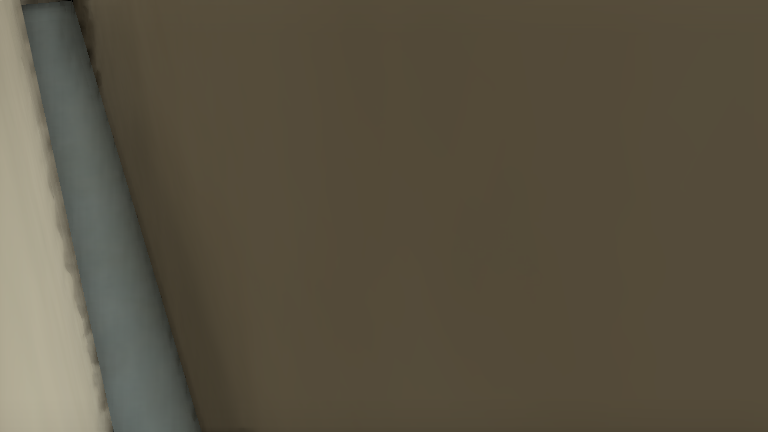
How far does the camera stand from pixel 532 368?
6.62 inches

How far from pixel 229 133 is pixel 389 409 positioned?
20.8cm

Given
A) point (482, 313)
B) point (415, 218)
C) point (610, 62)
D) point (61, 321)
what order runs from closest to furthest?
1. point (610, 62)
2. point (482, 313)
3. point (415, 218)
4. point (61, 321)

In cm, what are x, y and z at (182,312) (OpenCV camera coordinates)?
(-23.0, 11.0, 84.2)

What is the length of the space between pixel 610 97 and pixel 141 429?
35.99 inches

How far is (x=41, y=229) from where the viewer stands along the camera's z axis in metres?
0.283

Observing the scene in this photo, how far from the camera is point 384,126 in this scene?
0.707 feet

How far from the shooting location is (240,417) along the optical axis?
0.599 meters

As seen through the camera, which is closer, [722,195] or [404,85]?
[722,195]

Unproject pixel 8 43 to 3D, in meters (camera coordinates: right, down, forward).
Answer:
(-0.193, -0.088, 0.378)

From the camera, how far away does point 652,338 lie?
0.129 meters

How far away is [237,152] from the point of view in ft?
1.323

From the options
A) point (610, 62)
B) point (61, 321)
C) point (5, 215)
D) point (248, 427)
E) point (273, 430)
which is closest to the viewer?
point (610, 62)

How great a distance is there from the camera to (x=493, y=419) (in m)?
0.191

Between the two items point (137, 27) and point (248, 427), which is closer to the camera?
point (248, 427)

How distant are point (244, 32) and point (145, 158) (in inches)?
22.27

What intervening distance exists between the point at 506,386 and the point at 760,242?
89mm

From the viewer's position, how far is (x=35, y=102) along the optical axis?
72.2cm

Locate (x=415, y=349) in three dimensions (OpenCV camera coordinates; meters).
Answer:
(0.010, 0.042, 0.230)

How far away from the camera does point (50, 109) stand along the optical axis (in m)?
1.318

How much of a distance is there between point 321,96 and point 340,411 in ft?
0.467

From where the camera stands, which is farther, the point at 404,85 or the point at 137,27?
the point at 137,27

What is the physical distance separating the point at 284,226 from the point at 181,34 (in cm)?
20.5
